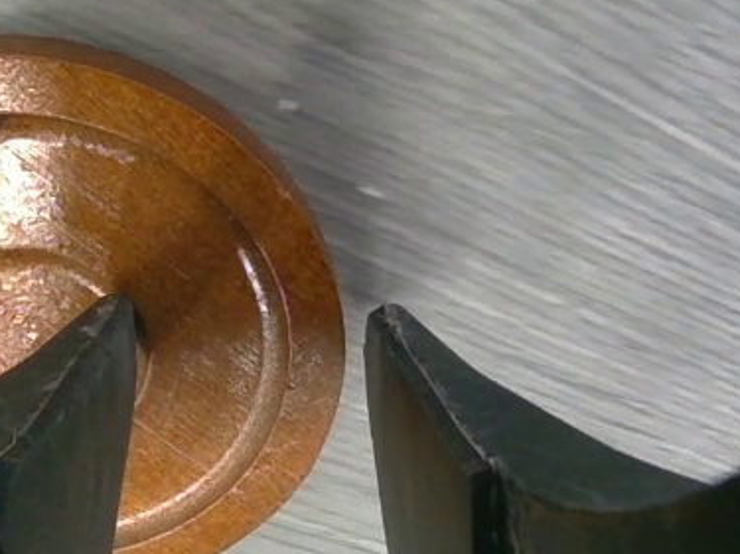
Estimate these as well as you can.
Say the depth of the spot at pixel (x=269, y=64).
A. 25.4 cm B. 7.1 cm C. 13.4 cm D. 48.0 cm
C
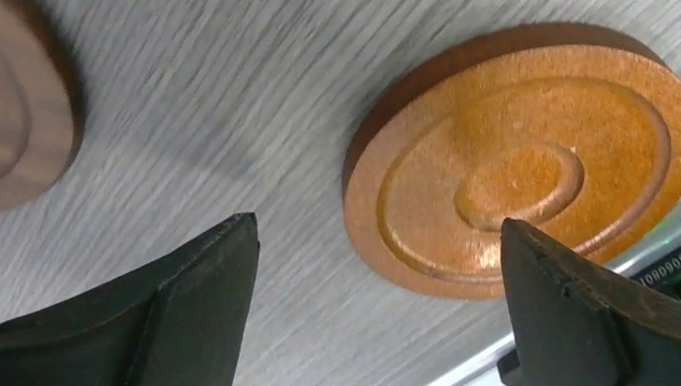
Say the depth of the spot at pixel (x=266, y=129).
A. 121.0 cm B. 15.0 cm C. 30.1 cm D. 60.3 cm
B
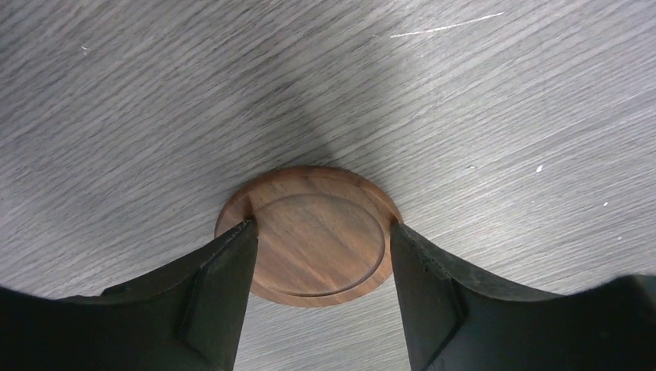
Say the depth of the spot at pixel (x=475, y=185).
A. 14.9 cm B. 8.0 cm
A
